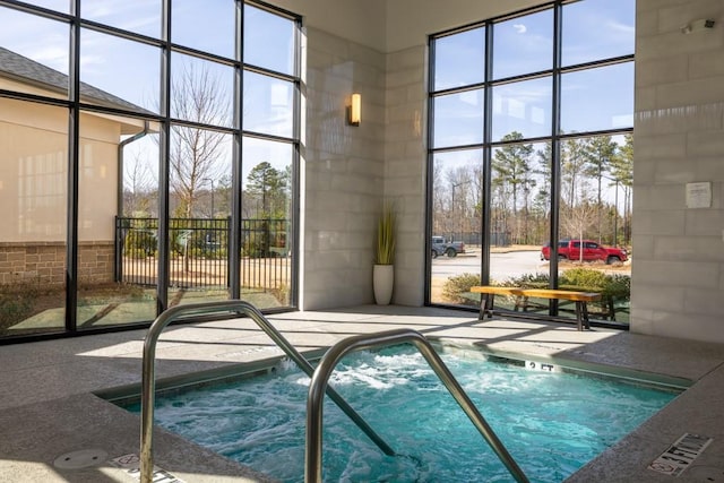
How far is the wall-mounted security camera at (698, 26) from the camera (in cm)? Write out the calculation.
Opposite edges: (681, 29), (716, 22)
True size ≈ 33.6 cm
Size in the image = sqrt((716 - 681)^2 + (29 - 22)^2) = 36 px
Focal length ≈ 580 px
Depth = focal length * true size / size in the image = 580 * 33.6 / 36 = 541.3 cm
